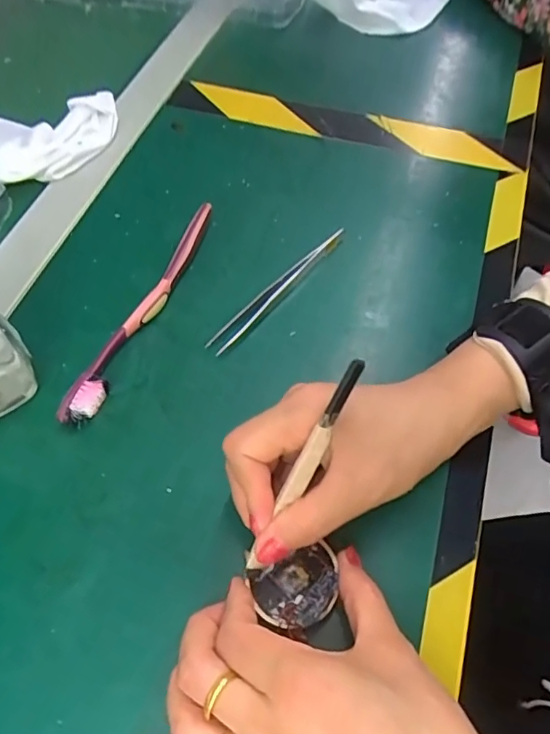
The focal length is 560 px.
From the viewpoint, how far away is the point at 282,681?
199mm

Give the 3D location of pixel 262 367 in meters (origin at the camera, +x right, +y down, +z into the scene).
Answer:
(-0.007, 0.000, 0.332)

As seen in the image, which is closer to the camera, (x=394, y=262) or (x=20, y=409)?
(x=20, y=409)

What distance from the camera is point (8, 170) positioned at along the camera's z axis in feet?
1.403

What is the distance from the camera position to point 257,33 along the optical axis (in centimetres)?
55.1

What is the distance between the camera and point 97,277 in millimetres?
373

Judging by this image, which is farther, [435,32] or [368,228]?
[435,32]

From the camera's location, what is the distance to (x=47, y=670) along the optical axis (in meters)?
0.251

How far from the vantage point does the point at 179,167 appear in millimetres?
425

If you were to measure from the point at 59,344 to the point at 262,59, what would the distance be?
39.9 centimetres

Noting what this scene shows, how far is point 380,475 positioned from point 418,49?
455 mm

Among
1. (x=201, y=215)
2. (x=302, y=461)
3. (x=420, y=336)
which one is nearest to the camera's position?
(x=302, y=461)

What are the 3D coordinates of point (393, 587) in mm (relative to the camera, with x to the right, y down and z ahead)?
(59, 110, 278)

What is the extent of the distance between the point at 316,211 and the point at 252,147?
9.4cm

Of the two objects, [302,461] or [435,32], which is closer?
[302,461]

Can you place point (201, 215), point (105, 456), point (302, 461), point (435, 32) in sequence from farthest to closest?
1. point (435, 32)
2. point (201, 215)
3. point (105, 456)
4. point (302, 461)

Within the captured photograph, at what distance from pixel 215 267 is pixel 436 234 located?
0.156 metres

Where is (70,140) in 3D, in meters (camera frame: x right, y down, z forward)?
(-0.163, -0.180, 0.443)

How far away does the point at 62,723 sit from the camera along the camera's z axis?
23.9cm

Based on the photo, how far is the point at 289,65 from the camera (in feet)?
1.869

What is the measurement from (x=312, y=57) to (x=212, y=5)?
11.1cm

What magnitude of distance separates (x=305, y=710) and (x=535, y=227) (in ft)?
2.472

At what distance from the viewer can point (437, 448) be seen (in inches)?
10.07
